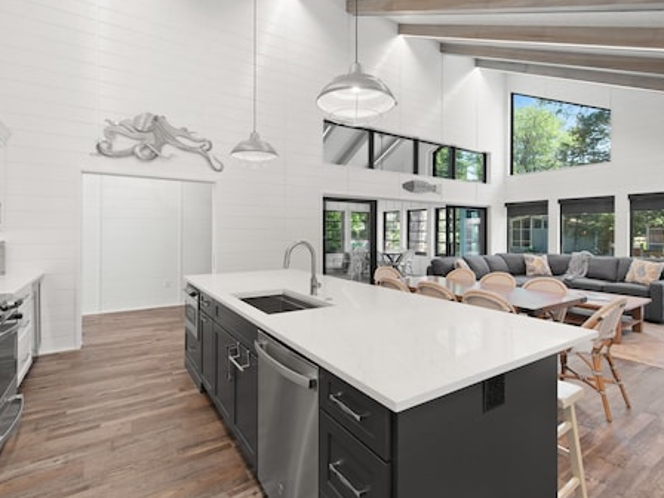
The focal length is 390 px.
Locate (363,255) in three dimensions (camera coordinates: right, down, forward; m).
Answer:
(0.59, 0.10, 7.19)

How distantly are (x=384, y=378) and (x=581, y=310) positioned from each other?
17.4 feet

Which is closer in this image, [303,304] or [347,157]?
[303,304]

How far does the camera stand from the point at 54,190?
425 centimetres

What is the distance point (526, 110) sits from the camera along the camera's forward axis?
346 inches

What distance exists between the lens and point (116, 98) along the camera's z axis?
4.53 metres

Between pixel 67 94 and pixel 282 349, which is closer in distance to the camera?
pixel 282 349

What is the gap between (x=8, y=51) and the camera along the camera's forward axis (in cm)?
394

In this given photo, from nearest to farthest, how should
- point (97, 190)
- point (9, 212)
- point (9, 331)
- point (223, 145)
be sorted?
point (9, 331) < point (9, 212) < point (223, 145) < point (97, 190)

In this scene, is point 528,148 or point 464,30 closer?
point 464,30

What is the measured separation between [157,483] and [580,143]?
8.92 meters

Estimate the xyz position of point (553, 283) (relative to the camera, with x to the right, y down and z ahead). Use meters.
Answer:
(2.50, 0.38, 4.43)

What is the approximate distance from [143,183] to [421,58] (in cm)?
577

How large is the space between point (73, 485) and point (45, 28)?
454 cm

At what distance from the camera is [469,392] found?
1.33m

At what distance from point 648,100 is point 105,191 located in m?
9.47

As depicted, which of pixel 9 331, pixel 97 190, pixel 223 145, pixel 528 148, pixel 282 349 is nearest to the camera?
pixel 282 349

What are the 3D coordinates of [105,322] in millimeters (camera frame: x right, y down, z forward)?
(-3301, 1051, 5702)

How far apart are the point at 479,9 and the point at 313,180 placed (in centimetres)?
322

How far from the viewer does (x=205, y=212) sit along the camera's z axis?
714 cm

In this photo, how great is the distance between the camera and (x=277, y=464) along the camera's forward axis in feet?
5.79

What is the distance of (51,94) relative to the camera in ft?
13.7

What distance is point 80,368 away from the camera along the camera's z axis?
383 centimetres
